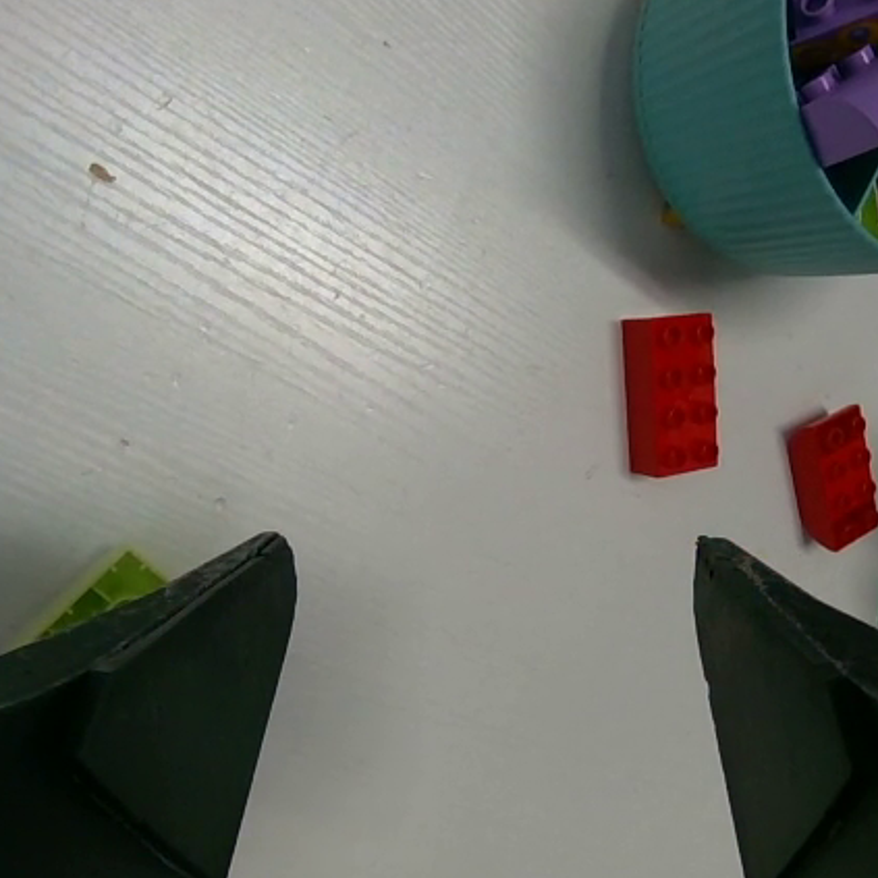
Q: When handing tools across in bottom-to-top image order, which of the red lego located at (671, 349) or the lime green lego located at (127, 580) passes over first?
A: the lime green lego
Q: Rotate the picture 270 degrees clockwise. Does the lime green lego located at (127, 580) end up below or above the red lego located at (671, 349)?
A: below
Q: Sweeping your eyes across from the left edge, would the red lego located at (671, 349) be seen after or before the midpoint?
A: after
